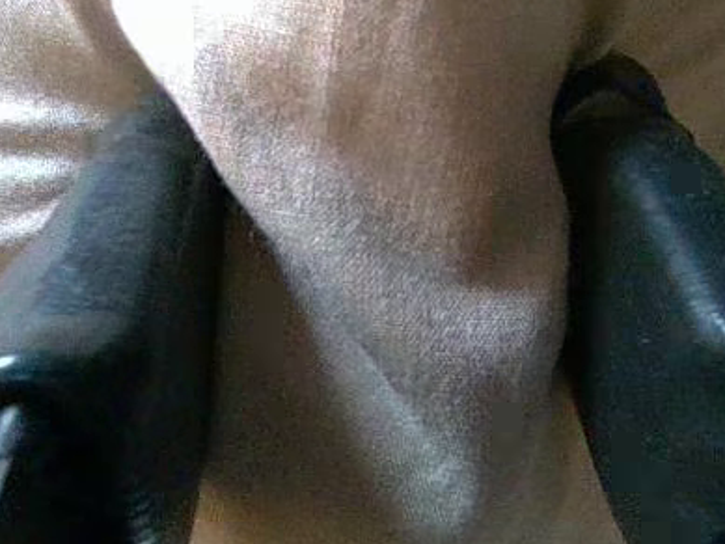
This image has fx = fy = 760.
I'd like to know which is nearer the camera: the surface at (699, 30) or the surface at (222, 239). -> surface at (222, 239)
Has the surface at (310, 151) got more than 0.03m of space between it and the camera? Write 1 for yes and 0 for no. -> 1
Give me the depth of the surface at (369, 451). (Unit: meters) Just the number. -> 0.071
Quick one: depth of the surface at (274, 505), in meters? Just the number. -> 0.075
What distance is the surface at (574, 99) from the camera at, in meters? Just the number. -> 0.074
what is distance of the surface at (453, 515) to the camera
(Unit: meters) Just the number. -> 0.071
